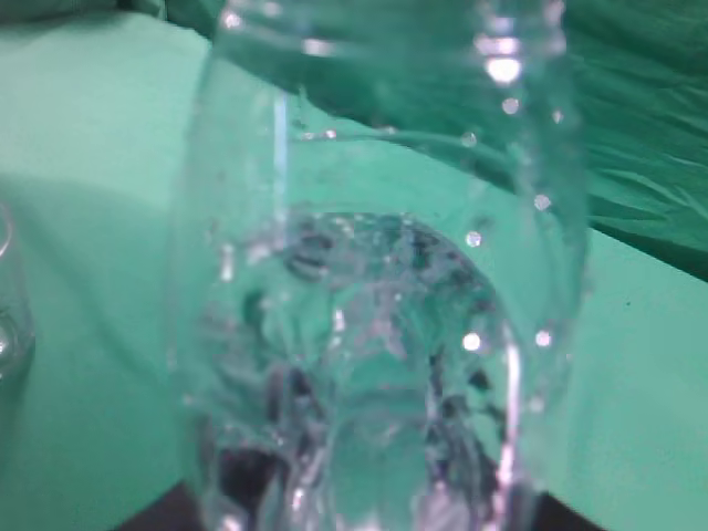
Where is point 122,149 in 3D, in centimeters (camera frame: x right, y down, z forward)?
(-20.0, -8.2, 46.7)

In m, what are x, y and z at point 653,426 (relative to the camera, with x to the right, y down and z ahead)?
(0.157, 0.096, 0.290)

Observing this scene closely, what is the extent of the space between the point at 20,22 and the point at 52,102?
10.10 inches

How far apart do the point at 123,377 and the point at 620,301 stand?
31.1 cm

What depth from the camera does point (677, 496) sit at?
0.260 m

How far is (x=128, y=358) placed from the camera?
0.297m

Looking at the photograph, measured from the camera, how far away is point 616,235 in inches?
17.23

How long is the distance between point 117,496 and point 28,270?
0.568 ft

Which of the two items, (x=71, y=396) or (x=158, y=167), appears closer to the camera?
(x=71, y=396)

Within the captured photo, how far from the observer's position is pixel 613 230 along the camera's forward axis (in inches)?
17.29

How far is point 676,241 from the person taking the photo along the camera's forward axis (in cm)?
41.2

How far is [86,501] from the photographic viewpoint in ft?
0.775

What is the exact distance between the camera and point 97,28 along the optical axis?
71.1 cm

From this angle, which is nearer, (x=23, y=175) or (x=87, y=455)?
(x=87, y=455)

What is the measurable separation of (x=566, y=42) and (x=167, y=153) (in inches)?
13.31

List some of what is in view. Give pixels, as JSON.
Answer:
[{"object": "water bottle", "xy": [376, 288]}]

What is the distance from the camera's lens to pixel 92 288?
337mm

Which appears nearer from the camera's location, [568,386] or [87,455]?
[87,455]
